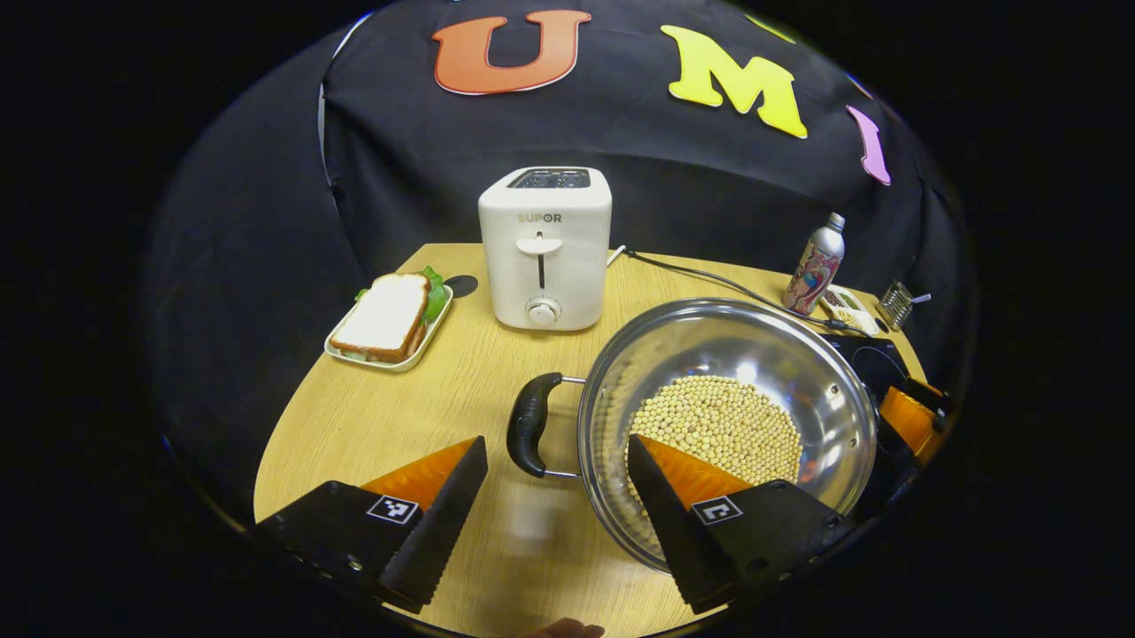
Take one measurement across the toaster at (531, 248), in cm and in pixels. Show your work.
Physical size ≈ 10.9 cm
Endpoints: (484, 248), (607, 248)
Size in the image = 607 - 484 = 123 px
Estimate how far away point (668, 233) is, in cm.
54.1
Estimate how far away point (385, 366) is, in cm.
23.3
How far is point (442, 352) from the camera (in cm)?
27.6
